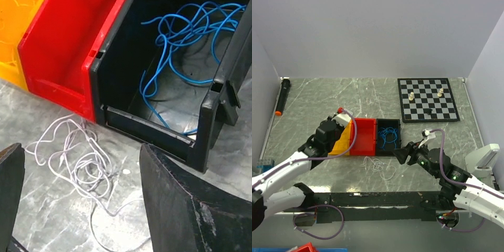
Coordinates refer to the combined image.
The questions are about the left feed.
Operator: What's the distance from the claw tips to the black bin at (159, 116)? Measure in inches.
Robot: 6.7 inches away.
